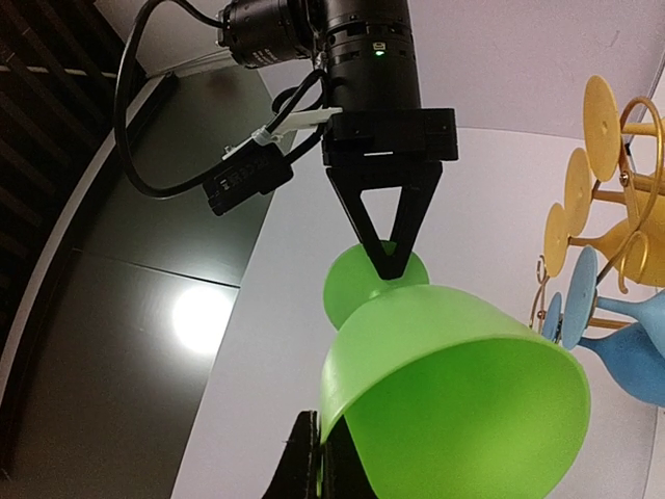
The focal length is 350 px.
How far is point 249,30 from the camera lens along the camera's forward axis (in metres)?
0.202

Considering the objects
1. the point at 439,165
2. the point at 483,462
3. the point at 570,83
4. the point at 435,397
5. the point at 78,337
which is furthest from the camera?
the point at 78,337

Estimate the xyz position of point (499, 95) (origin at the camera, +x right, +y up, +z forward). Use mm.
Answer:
(412, 348, 710)

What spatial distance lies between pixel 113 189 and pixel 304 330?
1.088m

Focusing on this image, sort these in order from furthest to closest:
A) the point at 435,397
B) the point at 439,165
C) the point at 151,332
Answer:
the point at 151,332 → the point at 439,165 → the point at 435,397

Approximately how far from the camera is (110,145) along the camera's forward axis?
141.7cm

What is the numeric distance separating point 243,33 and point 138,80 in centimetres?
184.4

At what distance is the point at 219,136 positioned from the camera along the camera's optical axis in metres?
1.209

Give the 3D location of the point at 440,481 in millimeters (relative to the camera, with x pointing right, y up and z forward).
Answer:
(49, -100, 121)

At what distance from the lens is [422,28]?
0.633 metres

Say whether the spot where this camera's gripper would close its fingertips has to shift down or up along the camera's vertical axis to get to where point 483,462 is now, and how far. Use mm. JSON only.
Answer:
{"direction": "down", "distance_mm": 39}

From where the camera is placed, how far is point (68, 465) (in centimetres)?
75.2

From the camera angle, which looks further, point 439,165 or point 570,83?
point 570,83

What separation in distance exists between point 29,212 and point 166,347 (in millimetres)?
969

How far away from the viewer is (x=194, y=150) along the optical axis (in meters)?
1.221

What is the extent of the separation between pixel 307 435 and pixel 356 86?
0.570 feet

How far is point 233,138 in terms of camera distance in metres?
1.178

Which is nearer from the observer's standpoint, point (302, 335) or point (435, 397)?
point (435, 397)

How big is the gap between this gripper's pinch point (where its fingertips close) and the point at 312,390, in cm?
59.4

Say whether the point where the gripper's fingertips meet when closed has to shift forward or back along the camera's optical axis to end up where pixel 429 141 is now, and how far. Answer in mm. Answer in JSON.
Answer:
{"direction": "forward", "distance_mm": 81}

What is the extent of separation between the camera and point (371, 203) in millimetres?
801

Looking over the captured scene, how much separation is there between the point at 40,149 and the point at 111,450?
1.251 metres

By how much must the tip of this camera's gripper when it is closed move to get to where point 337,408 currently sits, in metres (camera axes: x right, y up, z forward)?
(0.004, 0.015, -0.017)

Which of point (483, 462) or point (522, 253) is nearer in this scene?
point (483, 462)

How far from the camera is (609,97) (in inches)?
6.30

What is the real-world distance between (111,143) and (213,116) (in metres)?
0.573

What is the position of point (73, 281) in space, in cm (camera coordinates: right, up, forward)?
(-94.3, -14.0, 110.5)
